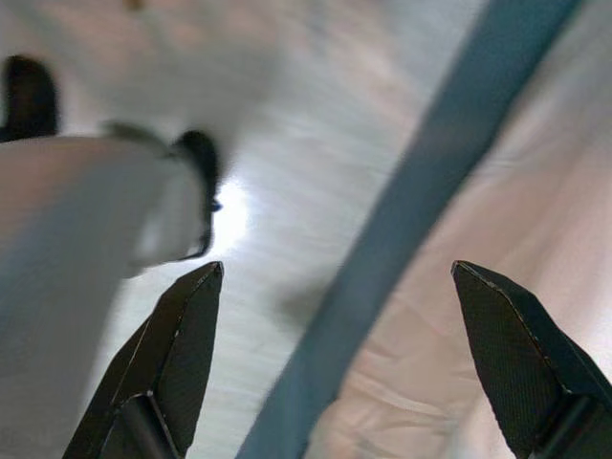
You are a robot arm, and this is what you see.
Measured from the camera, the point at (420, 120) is 68.2 centimeters away.
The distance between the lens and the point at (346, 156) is 68.5 centimeters.
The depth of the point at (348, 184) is 70.3 centimeters.
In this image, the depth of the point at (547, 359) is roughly 7.2 centimeters.
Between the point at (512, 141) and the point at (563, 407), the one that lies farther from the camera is the point at (512, 141).
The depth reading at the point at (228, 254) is 70.8 centimeters.
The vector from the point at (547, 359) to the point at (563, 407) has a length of 0.8 centimeters.
